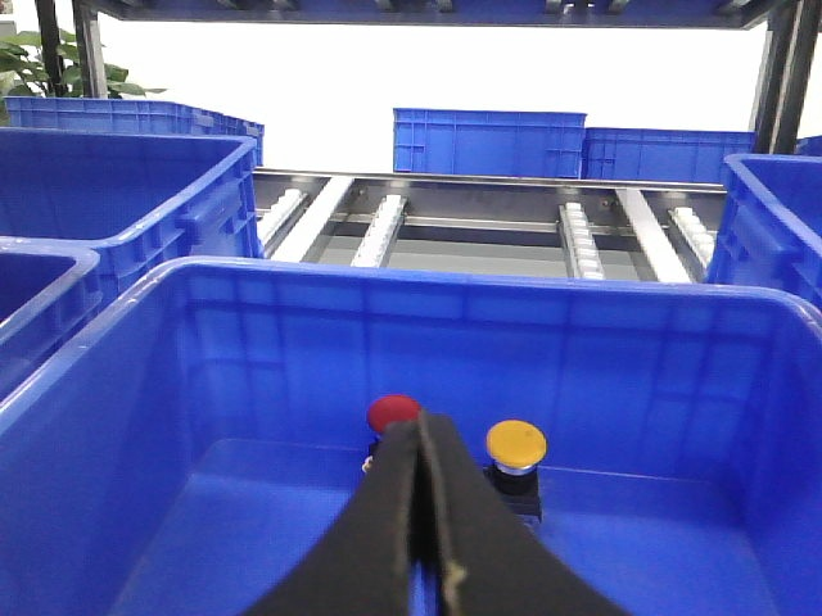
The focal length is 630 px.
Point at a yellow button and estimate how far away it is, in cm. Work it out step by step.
Location: (515, 443)
Endpoints: (487, 444), (546, 444)
Size in pixels = 546 - 487 = 59 px
Actual size ≈ 3.7 cm
Depth = focal length × actual size / size in pixels = 630 × 3.7 / 59 = 39.5 cm
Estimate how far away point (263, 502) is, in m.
0.450
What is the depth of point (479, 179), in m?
1.078
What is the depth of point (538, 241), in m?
1.060
